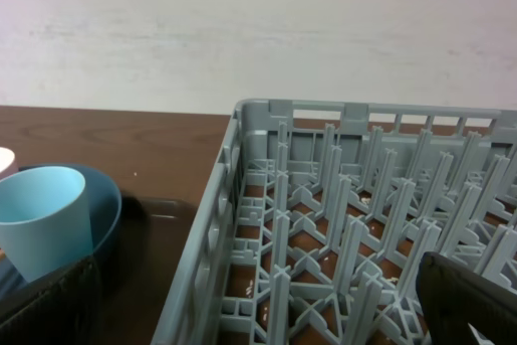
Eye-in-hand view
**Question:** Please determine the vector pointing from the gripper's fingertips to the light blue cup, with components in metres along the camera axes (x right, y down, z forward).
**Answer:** (-0.193, 0.006, 0.190)

